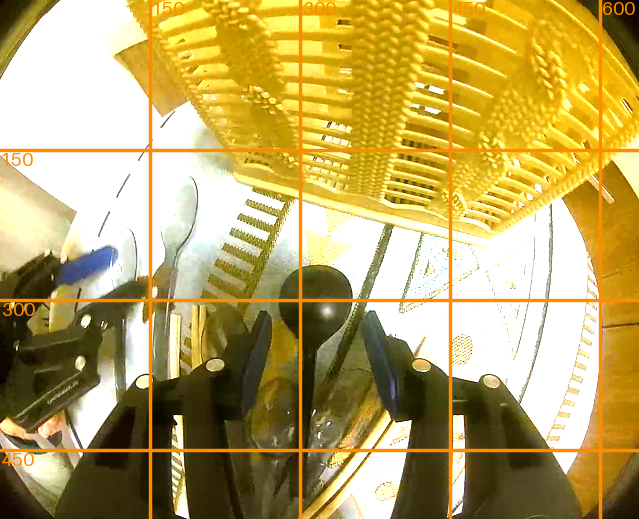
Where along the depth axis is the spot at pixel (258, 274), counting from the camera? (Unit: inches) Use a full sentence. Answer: The camera sees the spot at pixel (258, 274) at a depth of 5.1 in.
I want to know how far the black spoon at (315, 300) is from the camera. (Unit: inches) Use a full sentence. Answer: The z-distance from the camera to the black spoon at (315, 300) is 4.2 in.
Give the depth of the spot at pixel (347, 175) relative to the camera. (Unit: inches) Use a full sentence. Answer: Seen from the camera, the spot at pixel (347, 175) lies at a depth of 4.5 in.
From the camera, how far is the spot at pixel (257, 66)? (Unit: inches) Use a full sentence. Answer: Relative to the camera, the spot at pixel (257, 66) sits at a depth of 2.5 in.
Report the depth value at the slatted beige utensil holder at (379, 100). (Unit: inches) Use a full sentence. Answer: Along the camera's viewing axis, the slatted beige utensil holder at (379, 100) is 2.5 in out.
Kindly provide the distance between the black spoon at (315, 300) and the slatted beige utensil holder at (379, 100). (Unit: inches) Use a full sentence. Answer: The vector from the black spoon at (315, 300) to the slatted beige utensil holder at (379, 100) has a length of 3.3 in.
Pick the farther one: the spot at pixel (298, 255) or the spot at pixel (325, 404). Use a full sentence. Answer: Checking the spot at pixel (298, 255) against the spot at pixel (325, 404), the farther from the camera turns out to be the spot at pixel (298, 255).
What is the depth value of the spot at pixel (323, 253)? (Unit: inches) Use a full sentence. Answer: The spot at pixel (323, 253) has a depth from the camera of 5.1 in.
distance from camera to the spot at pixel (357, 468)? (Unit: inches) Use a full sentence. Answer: In this image, the depth of the spot at pixel (357, 468) is roughly 3.8 in.
